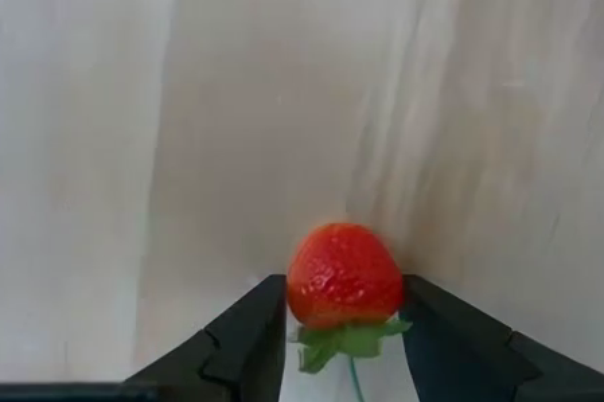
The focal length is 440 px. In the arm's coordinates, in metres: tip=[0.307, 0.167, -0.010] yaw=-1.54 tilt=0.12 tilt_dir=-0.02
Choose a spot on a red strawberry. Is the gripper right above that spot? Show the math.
Red strawberry: at (343, 274)
Going straight down, the gripper lands at: (351, 298)
Gap right in the picture ~ -0.003 m
Gap up in the picture ~ 0.010 m
Picture right, in the arm's axes = (cos(yaw), sin(yaw)) = (cos(-1.54), sin(-1.54)) = (0.031, -1.000)
Picture up, in the arm's axes = (-sin(yaw), cos(yaw)) = (1.000, 0.031)
Move = gap right * picture right + gap up * picture up = -0.003 * (0.031, -1.000) + 0.010 * (1.000, 0.031) = (0.010, 0.003) m
New position = tip + move = (0.307, 0.167) + (0.010, 0.003) = (0.317, 0.170) m
Distance to move = sqrt(0.010**2 + 0.003**2) = 0.010 m
Lined up (within 0.02 m)? 0.010 < 0.02, so yes
